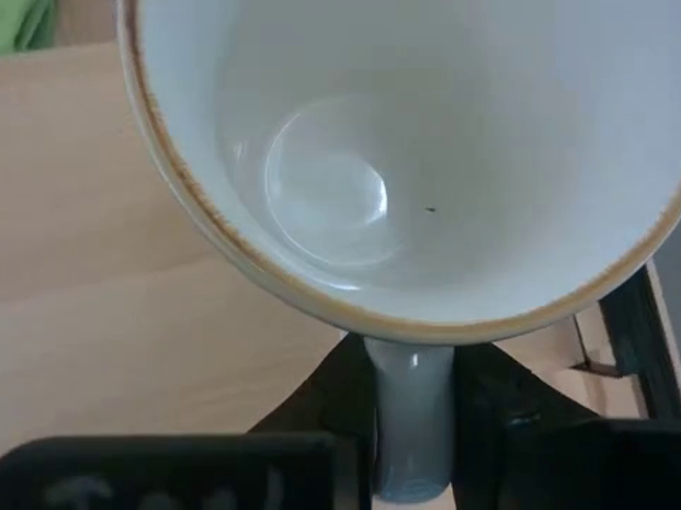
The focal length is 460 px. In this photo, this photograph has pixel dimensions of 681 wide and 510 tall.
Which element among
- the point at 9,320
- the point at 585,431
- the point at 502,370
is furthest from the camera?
the point at 9,320

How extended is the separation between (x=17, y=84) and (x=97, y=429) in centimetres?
15.5

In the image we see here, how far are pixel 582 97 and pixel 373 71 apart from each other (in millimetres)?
46

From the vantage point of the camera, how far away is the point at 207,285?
0.678 ft

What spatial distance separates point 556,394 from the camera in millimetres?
68

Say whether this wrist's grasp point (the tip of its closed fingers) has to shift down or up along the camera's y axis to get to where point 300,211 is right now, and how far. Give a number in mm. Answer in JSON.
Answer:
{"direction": "up", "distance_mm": 30}

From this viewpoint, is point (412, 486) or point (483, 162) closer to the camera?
point (412, 486)

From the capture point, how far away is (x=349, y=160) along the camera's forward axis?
0.377 ft

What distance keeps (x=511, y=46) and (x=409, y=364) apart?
0.240ft

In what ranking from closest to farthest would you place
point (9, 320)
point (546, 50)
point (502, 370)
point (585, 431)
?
point (585, 431)
point (502, 370)
point (546, 50)
point (9, 320)

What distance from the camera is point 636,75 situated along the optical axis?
8.6cm

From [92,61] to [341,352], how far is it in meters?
0.200

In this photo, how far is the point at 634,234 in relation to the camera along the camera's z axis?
0.074 m

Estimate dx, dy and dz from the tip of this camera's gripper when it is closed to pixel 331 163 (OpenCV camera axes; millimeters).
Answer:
(-15, -42, 6)

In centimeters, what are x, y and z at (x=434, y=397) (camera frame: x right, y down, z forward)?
(1.6, 2.5, 8.0)

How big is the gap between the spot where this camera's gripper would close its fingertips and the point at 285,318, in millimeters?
108

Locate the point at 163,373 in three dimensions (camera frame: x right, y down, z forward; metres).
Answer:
(-0.076, 0.051, 0.199)

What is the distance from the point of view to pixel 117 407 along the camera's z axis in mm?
195

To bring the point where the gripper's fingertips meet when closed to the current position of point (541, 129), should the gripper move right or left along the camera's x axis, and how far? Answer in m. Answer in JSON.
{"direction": "right", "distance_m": 0.030}

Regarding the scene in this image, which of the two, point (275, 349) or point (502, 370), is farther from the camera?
point (275, 349)

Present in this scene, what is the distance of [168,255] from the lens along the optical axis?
8.11 inches

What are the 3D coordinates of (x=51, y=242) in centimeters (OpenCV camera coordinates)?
(-12.4, -0.5, 20.0)

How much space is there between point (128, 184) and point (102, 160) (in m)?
0.016

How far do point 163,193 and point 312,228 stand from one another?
12.3 centimetres

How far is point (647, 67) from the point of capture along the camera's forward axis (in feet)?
0.278

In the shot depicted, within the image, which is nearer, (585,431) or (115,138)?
(585,431)

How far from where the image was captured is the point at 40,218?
201mm
